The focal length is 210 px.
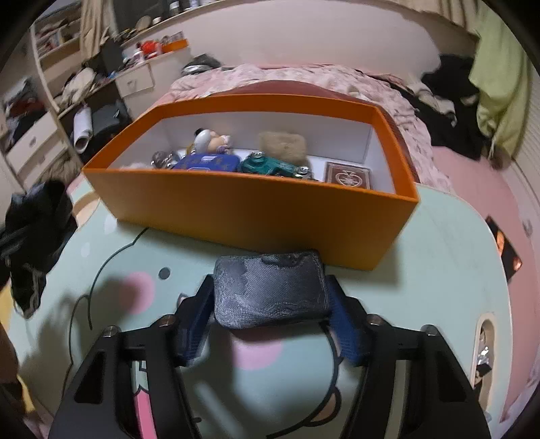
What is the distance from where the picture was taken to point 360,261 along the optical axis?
117 millimetres

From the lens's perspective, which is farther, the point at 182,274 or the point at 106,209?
the point at 106,209

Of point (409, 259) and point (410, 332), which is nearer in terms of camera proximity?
point (410, 332)

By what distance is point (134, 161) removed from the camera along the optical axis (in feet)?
0.580

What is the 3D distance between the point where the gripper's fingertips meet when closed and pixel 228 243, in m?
0.039

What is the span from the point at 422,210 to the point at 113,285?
0.274 m

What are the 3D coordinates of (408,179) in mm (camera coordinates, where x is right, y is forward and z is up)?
(66, 81, 23)

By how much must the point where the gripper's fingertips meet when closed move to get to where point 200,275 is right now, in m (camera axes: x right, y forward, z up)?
(-0.047, 0.003, 0.004)

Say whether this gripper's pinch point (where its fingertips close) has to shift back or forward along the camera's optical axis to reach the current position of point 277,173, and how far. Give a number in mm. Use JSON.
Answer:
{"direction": "forward", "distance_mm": 21}

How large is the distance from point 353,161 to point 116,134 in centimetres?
164.0

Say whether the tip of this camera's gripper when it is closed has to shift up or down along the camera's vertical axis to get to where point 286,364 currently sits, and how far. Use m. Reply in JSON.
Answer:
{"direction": "down", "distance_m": 0.039}

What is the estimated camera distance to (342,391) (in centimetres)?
8.1

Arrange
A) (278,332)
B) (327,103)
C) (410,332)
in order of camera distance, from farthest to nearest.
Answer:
(327,103) → (278,332) → (410,332)

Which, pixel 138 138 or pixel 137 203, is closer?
pixel 137 203

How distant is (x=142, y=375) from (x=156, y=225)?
0.114 metres

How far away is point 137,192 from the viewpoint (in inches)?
4.56

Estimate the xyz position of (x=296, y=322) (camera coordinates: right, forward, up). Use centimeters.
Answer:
(1.3, 9.2, -4.6)

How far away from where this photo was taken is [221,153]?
7.38 inches

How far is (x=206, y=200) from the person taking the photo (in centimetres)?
10.4

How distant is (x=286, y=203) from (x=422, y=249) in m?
0.121

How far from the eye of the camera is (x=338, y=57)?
2.745 ft

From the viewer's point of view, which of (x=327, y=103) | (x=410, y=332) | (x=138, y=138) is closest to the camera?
(x=410, y=332)

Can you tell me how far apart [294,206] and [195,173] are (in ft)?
0.158

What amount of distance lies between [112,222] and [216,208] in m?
0.147

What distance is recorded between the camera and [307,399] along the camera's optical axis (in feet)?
0.265

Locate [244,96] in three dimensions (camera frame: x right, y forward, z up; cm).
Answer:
(-2.4, 16.8, 12.3)

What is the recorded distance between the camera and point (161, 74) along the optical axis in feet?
2.821
